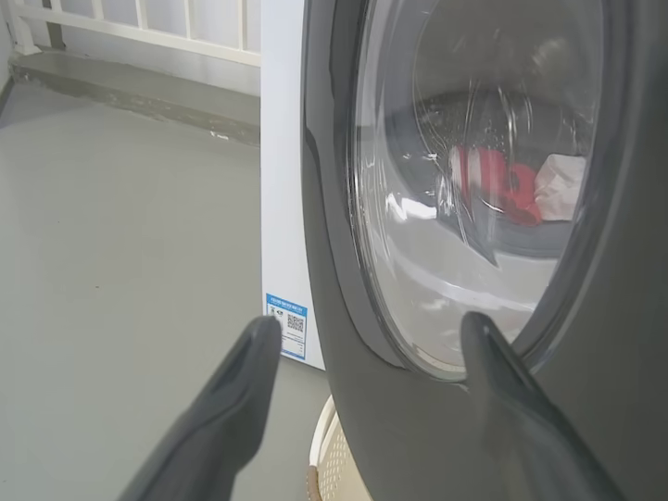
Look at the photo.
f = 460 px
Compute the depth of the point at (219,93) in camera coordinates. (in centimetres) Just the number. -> 145.5
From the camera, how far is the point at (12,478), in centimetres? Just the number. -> 54.7
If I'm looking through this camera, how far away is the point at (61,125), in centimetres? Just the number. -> 146.5
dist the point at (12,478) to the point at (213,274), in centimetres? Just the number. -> 43.5
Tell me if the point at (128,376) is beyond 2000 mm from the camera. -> Nope
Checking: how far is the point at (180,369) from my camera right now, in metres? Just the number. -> 0.701
